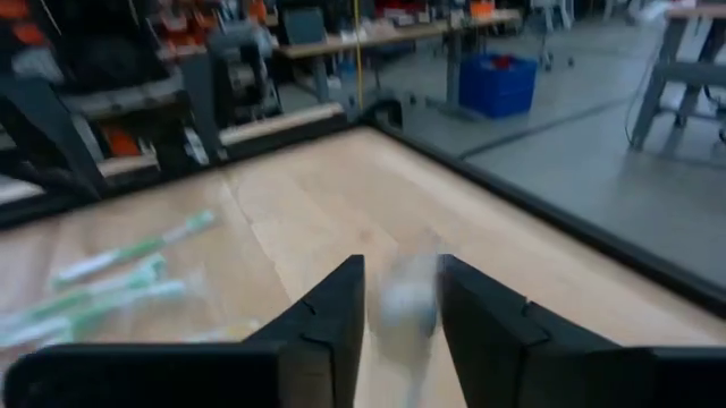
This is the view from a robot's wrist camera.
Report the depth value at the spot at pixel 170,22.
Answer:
Close to 185.6 cm.
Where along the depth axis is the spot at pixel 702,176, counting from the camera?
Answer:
Around 201.5 cm.
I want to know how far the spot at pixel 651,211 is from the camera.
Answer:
Roughly 178.8 cm.
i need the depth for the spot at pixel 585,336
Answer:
The spot at pixel 585,336 sits about 6.1 cm away.
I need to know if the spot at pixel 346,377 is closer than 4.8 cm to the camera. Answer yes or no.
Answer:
No.
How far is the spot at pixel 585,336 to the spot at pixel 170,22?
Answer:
Best guess: 228.3 cm.
